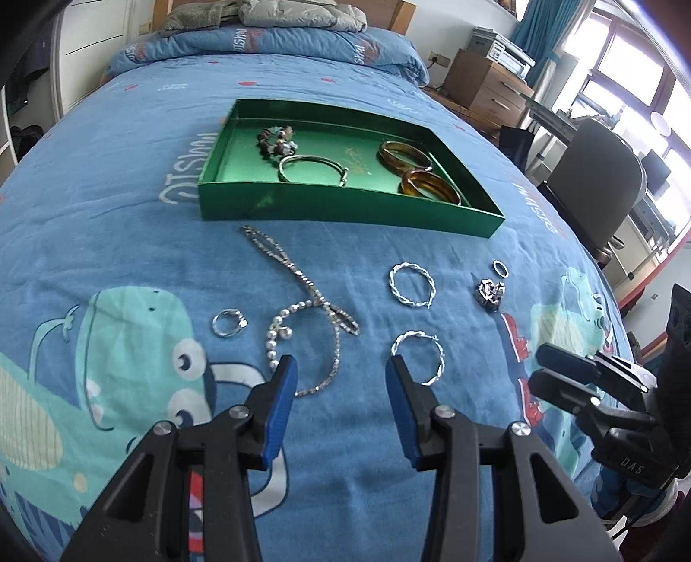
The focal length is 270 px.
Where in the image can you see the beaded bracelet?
(276, 141)

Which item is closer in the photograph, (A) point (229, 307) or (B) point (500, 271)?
(A) point (229, 307)

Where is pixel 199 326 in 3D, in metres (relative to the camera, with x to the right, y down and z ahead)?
(-0.087, 0.021, 0.145)

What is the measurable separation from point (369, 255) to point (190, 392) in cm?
15.8

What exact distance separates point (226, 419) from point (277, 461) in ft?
0.241

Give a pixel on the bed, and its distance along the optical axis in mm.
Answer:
(129, 241), 156 mm

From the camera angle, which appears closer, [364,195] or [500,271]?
[364,195]

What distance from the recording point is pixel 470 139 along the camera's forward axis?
0.548m

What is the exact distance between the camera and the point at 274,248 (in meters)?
0.187

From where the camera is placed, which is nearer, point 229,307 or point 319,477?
point 319,477

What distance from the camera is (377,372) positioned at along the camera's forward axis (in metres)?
0.160

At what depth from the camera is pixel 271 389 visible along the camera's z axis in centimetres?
9.1

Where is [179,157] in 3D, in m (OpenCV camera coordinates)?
(-0.175, -0.144, 0.219)

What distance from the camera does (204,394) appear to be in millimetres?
127

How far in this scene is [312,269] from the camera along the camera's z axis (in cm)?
18.6

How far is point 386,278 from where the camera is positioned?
0.198 metres

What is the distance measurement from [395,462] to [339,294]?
116mm

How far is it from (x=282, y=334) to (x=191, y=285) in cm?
7.1

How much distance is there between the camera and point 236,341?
148 mm
